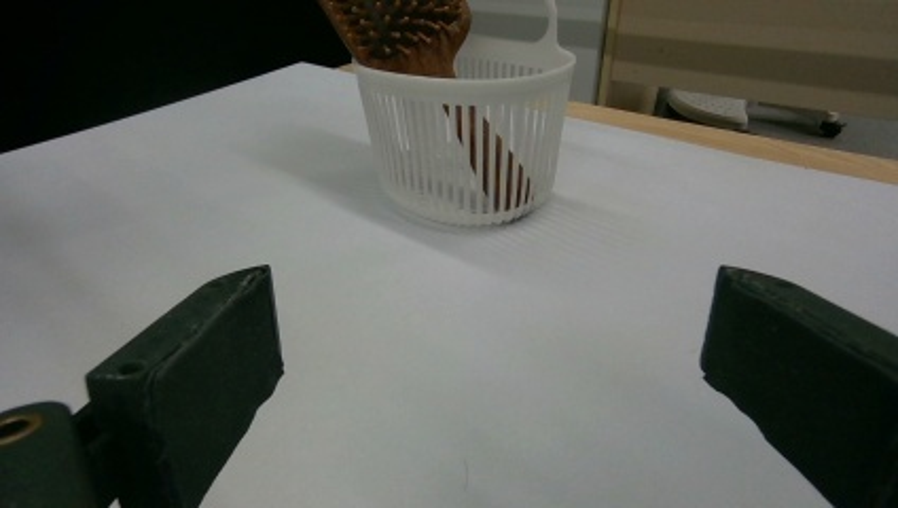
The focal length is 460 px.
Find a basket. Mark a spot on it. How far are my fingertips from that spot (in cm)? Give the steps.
Where the fingertips would meet: at (484, 280), depth ≈ 11.2 cm
Basket: at (467, 132), depth ≈ 25.4 cm
Ahead = object depth - fingertip depth = 25.4 - 11.2 = 14.2 cm
Right of the fingertips ≈ 0.2 cm
Down from the fingertips ≈ -7.3 cm
Total distance = sqrt(ahead^2 + right^2 + down^2) = sqrt(14.2^2 + 0.2^2 + (-7.3)^2) = 16.0 cm
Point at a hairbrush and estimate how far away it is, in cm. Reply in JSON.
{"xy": [403, 37], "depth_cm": 27.6}
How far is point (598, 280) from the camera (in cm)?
25.2
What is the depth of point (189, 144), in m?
0.44
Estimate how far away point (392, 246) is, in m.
0.29
